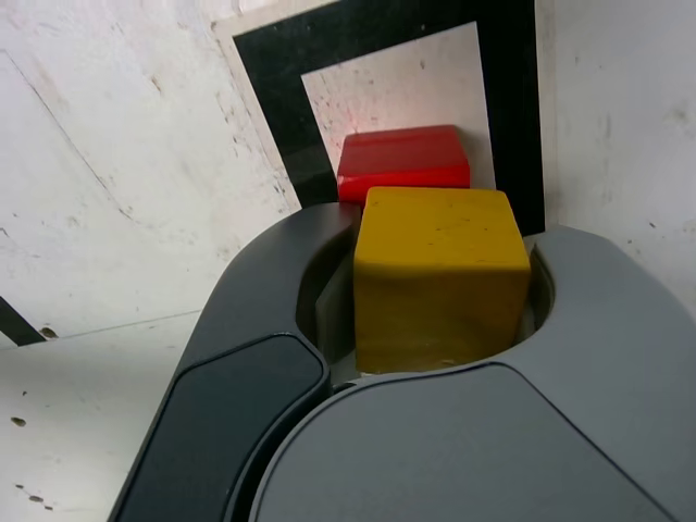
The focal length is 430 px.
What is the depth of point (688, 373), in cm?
6.1
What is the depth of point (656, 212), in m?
0.17
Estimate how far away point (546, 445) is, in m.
0.05
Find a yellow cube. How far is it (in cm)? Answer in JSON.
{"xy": [440, 277], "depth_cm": 9.6}
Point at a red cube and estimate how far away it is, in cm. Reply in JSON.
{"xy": [402, 163], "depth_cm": 13.3}
